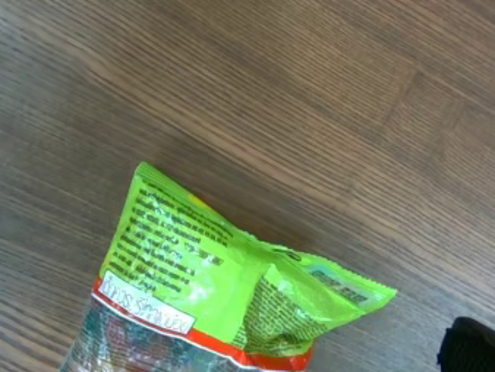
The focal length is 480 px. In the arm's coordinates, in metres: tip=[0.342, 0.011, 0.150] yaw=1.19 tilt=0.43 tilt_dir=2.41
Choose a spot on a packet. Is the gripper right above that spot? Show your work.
Packet: pixel (213, 306)
Going straight down, the gripper lands at: (163, 232)
Offset right in the image ≈ 0.022 m
Offset up in the image ≈ -0.034 m
Image right, in the arm's axes = (cos(yaw), sin(yaw)) = (cos(1.19), sin(1.19)) = (0.372, 0.928)
Image up, in the arm's axes = (-sin(yaw), cos(yaw)) = (-0.928, 0.372)
Move = offset right × image right + offset up × image up = 0.022 × (0.372, 0.928) + (-0.034) × (-0.928, 0.372) = (0.040, 0.008) m
New position = tip + move = (0.342, 0.011) + (0.040, 0.008) = (0.382, 0.019) m
Length of the move = √(0.040² + 0.008²) = 0.041 m
Lined up (within 0.02 m)? 0.041 ≥ 0.02, so no
